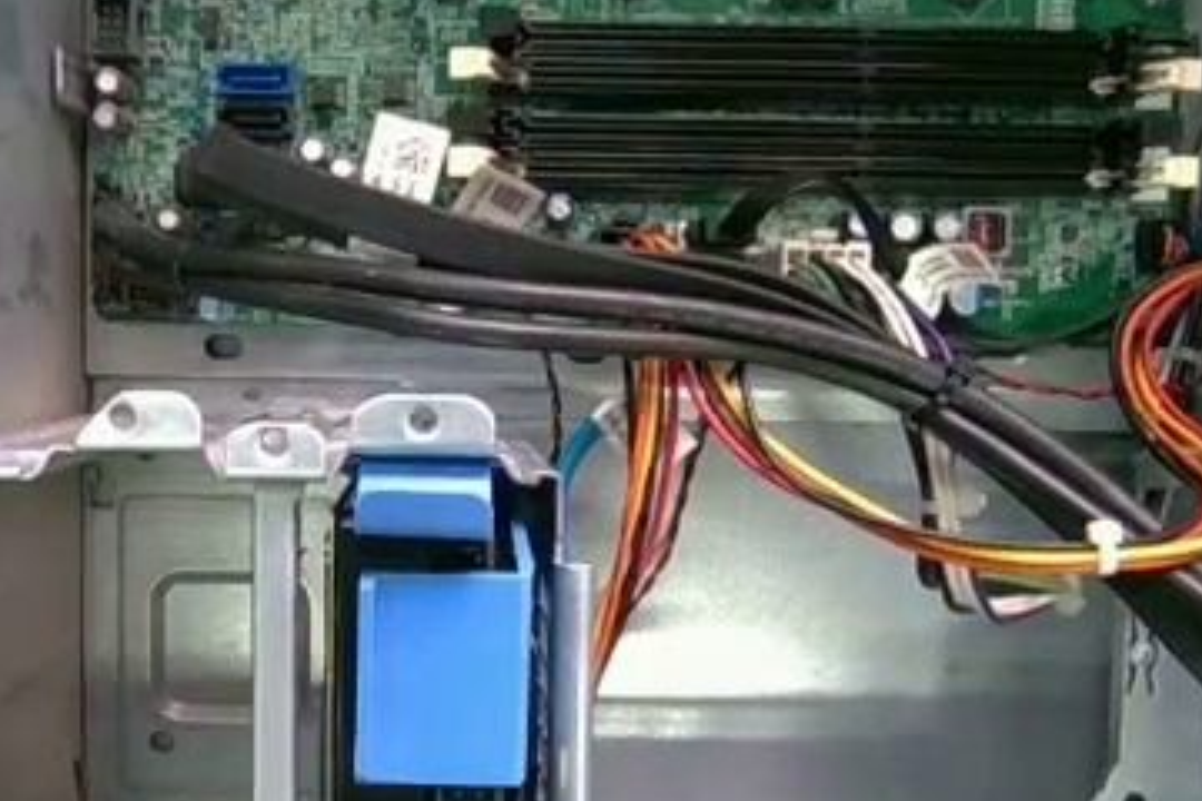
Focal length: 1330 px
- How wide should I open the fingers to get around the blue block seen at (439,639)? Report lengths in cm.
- 2.1 centimetres.
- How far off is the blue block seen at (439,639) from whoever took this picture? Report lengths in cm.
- 16.0 centimetres.
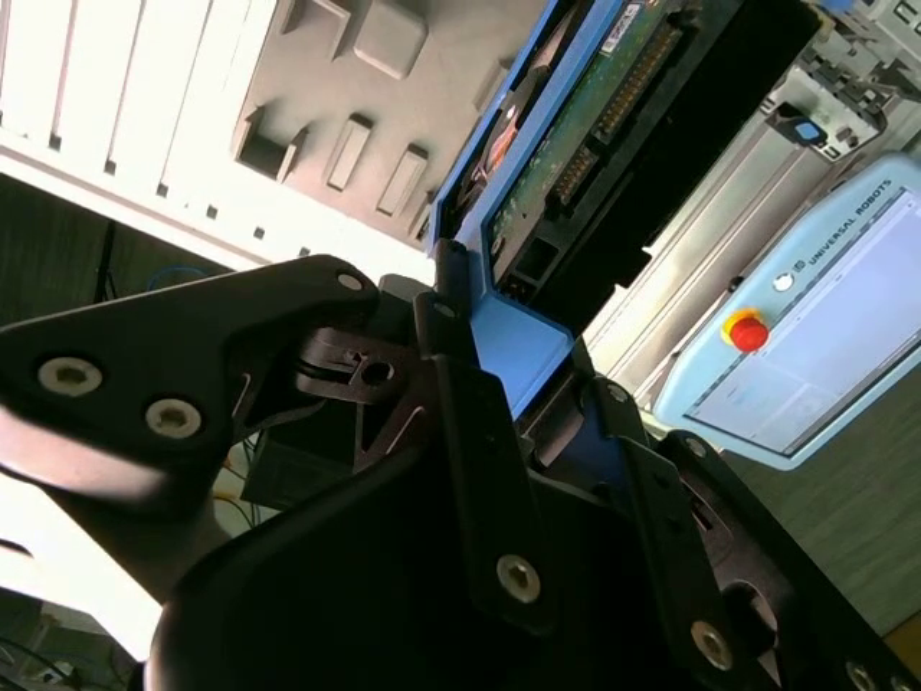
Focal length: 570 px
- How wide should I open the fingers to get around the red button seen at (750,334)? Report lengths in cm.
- 2.8 centimetres.
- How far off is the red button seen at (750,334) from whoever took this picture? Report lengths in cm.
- 47.8 centimetres.
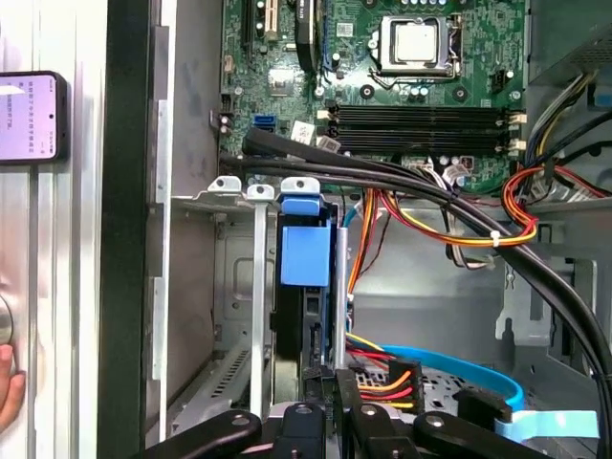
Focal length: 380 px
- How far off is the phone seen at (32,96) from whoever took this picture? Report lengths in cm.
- 32.2 centimetres.
